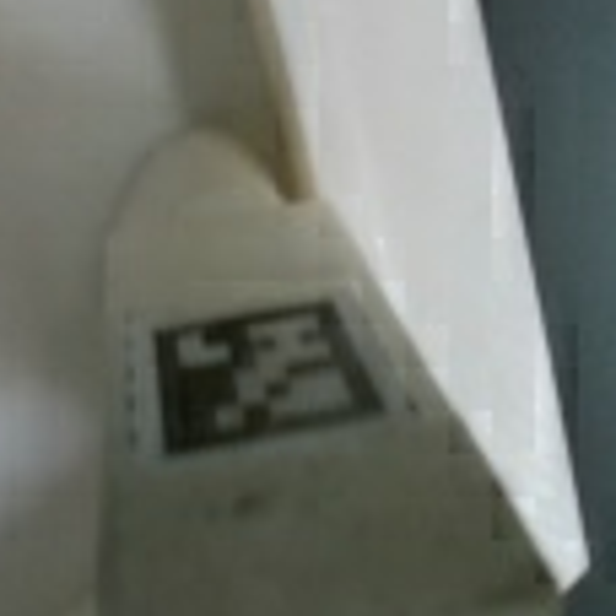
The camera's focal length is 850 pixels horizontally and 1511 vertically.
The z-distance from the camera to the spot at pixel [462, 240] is 12.9 centimeters.
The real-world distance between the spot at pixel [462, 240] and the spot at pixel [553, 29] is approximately 4.3 centimeters.
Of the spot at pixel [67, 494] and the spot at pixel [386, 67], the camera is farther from the spot at pixel [67, 494].
